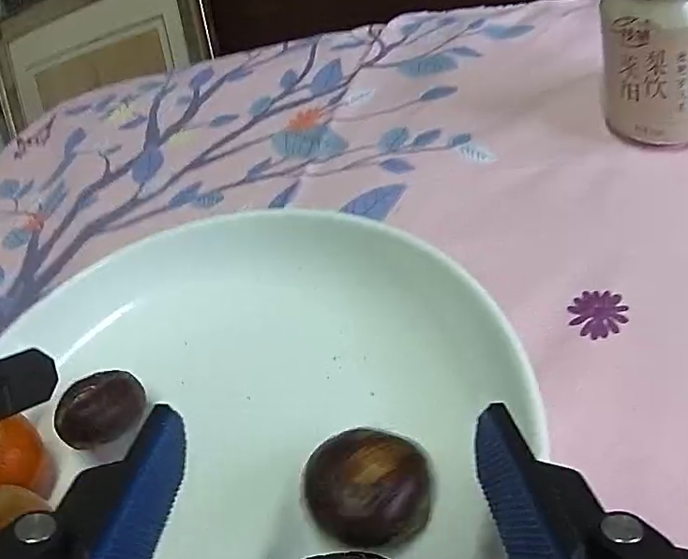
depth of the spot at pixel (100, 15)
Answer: around 108 centimeters
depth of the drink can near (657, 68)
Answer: around 25 centimeters
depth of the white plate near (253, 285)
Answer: around 26 centimeters
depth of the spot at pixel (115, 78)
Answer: around 115 centimeters
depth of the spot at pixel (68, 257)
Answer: around 35 centimeters
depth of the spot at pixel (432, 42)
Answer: around 43 centimeters
